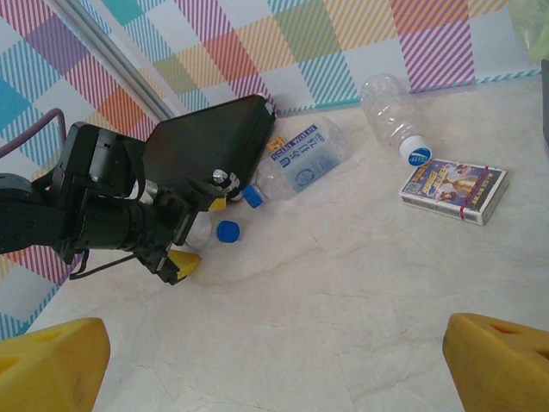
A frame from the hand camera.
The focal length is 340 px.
1. How far does the camera sit from the small flat printed box @ (x=453, y=190), in inches?
13.8 inches.
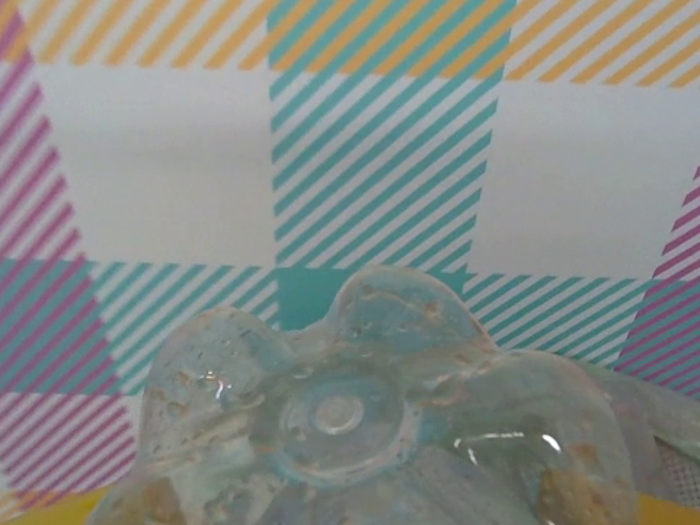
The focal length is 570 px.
2. How far does the camera sit from the spot at (x=157, y=103), in inches?
8.7 inches.
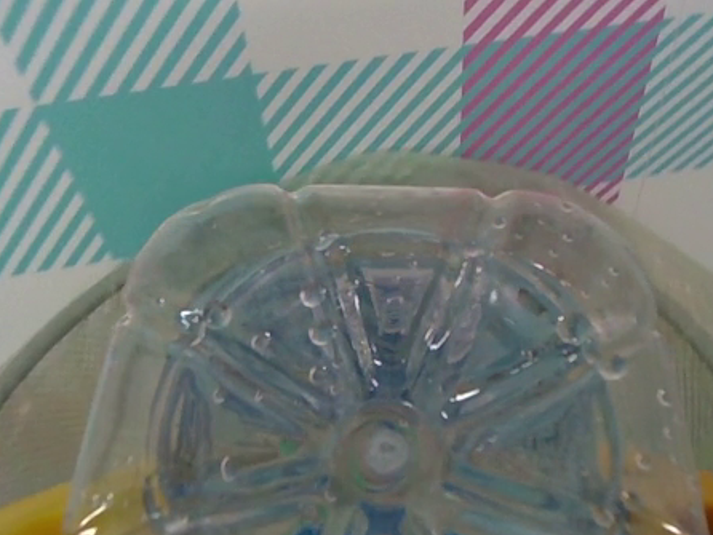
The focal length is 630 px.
3. How far does the camera sit from the spot at (x=421, y=88), in inches?
10.6 inches.
